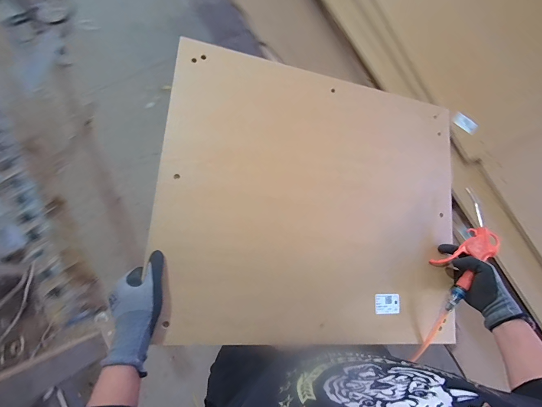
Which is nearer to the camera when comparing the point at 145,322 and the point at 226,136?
the point at 145,322

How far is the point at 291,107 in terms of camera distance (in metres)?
0.607

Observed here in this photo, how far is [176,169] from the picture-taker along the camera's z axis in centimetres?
52.4

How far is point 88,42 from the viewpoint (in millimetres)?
1660

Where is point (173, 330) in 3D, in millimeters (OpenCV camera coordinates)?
(-165, 216, 481)

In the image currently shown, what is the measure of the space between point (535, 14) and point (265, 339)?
4.882 ft

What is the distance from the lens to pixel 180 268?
1.603ft

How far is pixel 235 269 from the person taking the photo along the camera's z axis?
52.5 cm

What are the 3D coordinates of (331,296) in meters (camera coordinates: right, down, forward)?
(0.121, 0.186, 0.570)

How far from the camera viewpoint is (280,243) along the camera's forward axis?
1.871 ft

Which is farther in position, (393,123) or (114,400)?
(393,123)

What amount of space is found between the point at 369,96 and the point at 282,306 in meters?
0.507

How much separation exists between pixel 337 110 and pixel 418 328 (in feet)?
1.668

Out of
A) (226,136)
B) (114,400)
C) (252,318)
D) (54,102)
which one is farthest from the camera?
(54,102)

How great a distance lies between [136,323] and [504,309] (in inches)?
25.40

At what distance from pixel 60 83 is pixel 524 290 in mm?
2267

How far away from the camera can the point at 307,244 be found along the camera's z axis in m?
0.586

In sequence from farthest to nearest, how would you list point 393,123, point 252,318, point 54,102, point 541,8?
point 54,102 > point 541,8 > point 393,123 > point 252,318

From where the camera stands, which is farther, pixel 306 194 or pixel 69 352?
pixel 69 352

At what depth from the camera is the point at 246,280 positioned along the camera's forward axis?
52.8 cm

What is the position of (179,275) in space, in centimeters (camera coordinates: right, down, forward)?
(-15.7, 12.4, 48.7)

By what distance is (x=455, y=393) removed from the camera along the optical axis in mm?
256

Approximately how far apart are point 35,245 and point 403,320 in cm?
75.5
